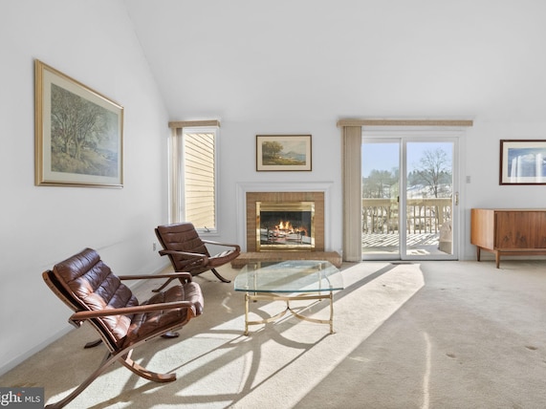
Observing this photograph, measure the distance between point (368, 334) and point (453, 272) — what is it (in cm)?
250

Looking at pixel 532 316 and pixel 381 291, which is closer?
pixel 532 316

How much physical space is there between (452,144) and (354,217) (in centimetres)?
196

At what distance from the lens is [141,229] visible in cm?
419

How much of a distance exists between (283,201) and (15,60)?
11.5ft

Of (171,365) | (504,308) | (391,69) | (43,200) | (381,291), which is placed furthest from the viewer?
(391,69)

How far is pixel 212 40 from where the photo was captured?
4115 mm

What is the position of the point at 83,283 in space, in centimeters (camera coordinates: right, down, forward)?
(-111, 47, 195)

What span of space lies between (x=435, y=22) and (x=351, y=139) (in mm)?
1791

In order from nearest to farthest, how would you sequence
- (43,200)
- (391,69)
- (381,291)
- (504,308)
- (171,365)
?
(171,365), (43,200), (504,308), (381,291), (391,69)

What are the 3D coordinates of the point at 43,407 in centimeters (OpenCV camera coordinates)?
(-119, 105, 172)

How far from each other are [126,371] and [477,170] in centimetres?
533

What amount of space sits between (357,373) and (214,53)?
157 inches

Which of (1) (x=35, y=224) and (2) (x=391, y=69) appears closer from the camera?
(1) (x=35, y=224)

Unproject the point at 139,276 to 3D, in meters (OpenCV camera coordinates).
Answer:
(-1.04, 0.56, 2.56)

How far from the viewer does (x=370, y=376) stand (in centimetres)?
194

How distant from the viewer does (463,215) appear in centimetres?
504

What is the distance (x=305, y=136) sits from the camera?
16.4 ft

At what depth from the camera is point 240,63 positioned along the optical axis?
4369 millimetres

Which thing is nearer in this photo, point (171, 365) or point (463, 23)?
point (171, 365)

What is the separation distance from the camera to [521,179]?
500 centimetres

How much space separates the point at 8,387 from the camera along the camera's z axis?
1940mm

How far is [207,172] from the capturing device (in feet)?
17.2
